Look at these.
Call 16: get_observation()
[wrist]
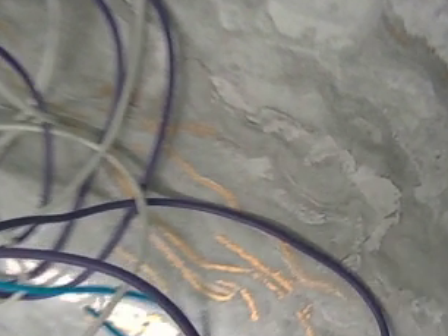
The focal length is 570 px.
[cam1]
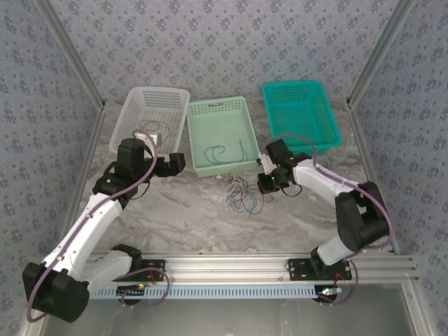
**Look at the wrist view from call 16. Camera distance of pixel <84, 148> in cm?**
15.0 cm

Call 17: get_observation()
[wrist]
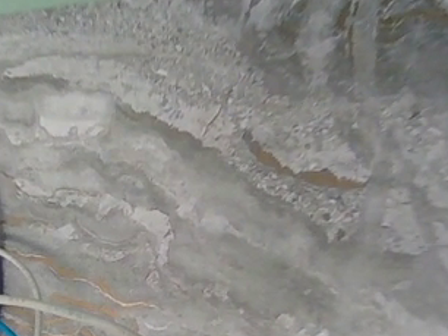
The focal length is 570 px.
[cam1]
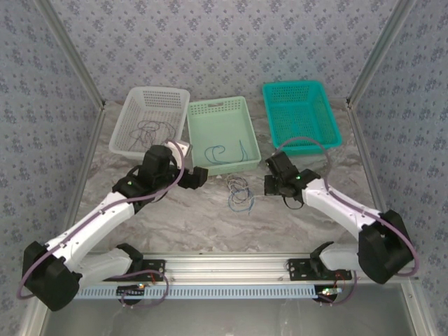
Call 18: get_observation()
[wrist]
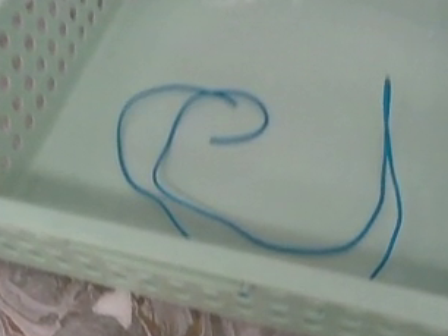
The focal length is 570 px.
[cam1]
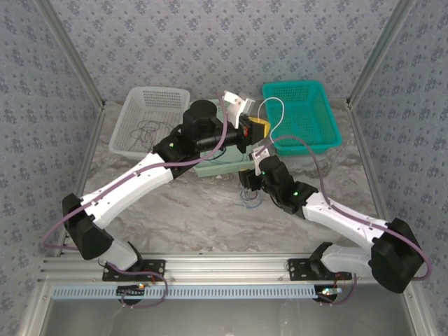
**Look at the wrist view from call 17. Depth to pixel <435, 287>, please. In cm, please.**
16.7 cm

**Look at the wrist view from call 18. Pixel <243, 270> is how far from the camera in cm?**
18.9 cm

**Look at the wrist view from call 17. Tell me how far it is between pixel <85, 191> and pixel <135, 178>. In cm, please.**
1.7 cm

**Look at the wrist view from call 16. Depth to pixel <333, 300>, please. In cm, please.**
13.5 cm

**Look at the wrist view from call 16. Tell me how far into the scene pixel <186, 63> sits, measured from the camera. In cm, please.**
14.0 cm

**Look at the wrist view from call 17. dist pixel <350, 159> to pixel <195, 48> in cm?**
5.9 cm

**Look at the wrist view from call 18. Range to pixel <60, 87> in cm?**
34.8 cm

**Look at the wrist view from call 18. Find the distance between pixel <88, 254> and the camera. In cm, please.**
24.4 cm

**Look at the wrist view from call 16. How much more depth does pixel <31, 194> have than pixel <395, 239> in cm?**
2.6 cm

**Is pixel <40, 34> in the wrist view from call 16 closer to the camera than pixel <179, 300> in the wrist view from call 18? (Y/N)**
Y

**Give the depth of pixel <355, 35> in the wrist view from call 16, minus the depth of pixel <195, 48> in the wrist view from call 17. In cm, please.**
-5.5 cm

